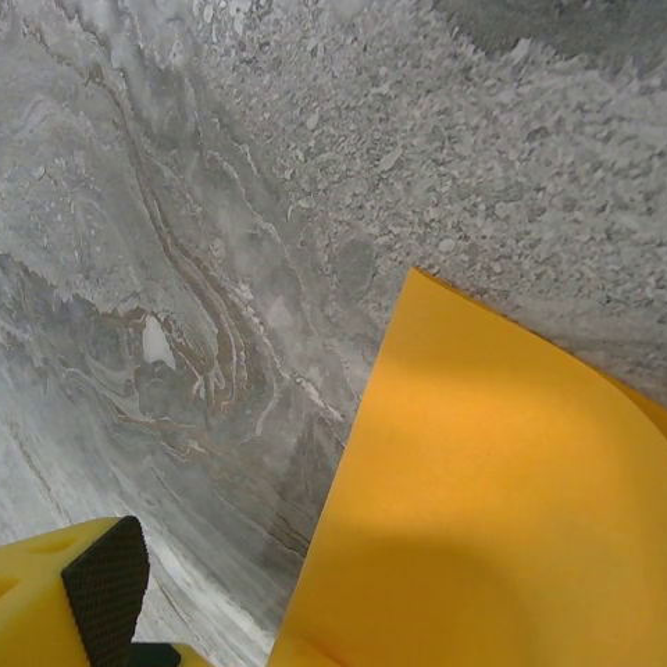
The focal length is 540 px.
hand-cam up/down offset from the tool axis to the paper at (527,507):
0.1 inches up
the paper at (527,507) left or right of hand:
Right
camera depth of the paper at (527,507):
3.8 inches
